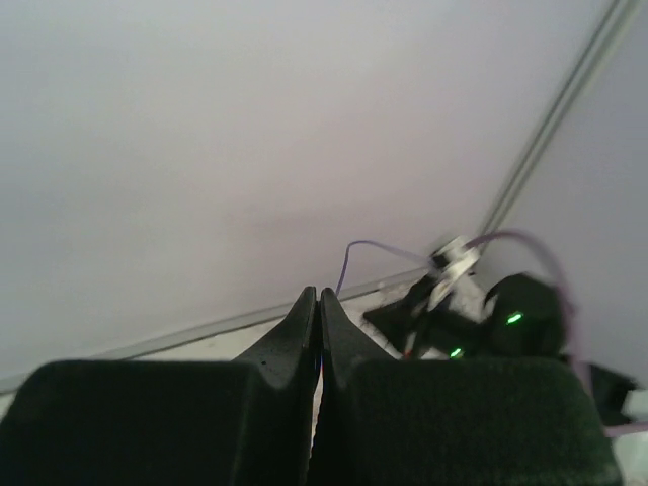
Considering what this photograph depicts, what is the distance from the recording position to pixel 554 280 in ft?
2.817

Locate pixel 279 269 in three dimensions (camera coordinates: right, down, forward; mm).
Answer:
(-83, 48, 755)

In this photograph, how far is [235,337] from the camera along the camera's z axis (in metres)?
0.745

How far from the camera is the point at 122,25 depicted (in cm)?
38.8

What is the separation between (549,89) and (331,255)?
20.38 inches

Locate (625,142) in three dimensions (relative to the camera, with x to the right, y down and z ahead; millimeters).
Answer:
(526, -178, 685)

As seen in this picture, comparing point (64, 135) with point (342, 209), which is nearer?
point (64, 135)

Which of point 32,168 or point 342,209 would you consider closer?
point 32,168

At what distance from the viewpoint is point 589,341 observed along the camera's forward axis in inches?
32.01

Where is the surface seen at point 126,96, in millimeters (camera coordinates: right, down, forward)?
(-218, -163, 433)

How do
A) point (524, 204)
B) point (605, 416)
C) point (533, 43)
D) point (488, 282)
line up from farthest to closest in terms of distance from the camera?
point (488, 282), point (524, 204), point (533, 43), point (605, 416)

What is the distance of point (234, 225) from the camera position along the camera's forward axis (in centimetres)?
63.0

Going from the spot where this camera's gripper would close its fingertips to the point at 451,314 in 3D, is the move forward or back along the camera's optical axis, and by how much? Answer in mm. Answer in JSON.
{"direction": "forward", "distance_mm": 302}

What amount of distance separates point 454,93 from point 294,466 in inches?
26.43

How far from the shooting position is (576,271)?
0.809 metres

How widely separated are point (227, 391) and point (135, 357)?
0.758 metres

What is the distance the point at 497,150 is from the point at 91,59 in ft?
2.338

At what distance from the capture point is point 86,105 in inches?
16.65

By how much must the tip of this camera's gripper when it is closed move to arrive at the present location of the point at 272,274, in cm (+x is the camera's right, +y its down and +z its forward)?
(-9.1, 4.0, 60.8)

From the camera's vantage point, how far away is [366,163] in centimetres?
66.5

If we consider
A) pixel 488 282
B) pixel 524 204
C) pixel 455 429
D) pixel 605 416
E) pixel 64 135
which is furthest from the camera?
pixel 488 282

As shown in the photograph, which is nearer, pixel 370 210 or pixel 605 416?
pixel 605 416

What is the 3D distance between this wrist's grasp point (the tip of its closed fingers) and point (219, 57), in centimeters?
39.2

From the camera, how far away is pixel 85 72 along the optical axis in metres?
0.401

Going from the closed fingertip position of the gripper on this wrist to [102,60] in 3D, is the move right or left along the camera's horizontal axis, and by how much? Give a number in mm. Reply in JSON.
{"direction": "left", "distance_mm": 219}

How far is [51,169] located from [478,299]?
84.9 cm

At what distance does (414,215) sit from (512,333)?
1.561 ft
